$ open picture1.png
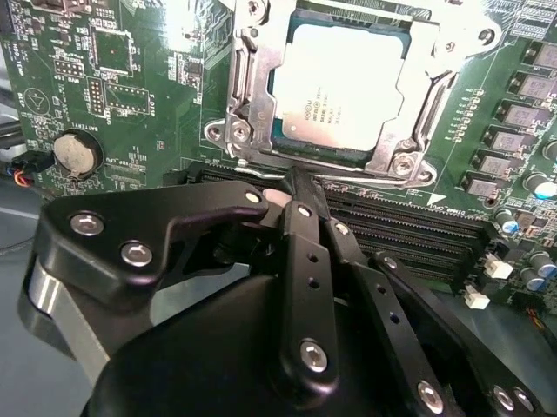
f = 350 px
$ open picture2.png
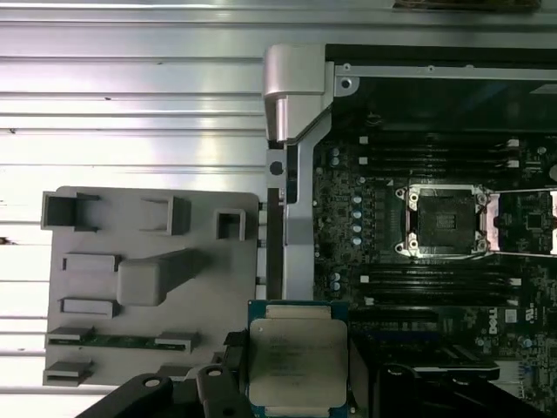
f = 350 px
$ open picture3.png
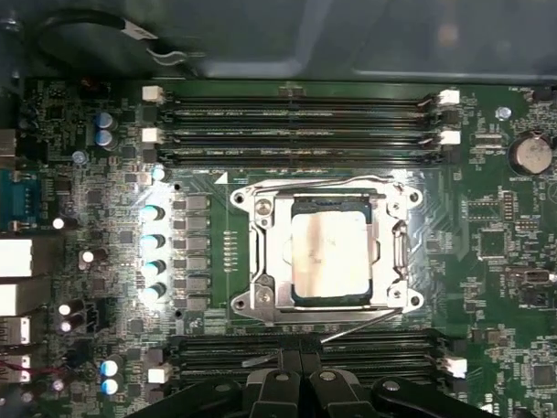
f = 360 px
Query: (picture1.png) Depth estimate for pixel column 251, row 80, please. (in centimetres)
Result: About 13.5 centimeters.
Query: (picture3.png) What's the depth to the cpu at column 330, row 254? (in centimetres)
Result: About 18.7 centimeters.
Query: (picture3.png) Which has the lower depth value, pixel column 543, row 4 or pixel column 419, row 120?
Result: Pixel column 543, row 4.
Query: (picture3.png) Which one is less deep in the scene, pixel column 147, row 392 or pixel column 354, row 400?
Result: Pixel column 354, row 400.
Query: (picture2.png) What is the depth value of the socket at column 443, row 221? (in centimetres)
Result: About 34.7 centimeters.
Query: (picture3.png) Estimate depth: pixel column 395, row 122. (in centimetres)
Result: About 19.7 centimeters.
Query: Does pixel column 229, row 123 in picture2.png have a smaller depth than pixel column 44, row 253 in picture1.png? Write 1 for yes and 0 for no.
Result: 0
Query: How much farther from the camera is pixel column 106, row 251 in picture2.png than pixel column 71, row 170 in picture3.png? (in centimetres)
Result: 17.4 centimeters.
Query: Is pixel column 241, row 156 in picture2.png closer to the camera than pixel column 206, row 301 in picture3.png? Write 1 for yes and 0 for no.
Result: 0
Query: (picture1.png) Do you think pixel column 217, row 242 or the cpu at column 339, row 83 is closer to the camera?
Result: Pixel column 217, row 242.
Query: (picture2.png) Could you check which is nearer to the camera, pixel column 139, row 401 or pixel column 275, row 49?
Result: Pixel column 139, row 401.
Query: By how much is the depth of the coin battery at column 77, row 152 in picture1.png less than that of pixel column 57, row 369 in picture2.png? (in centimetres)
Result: 17.7 centimeters.
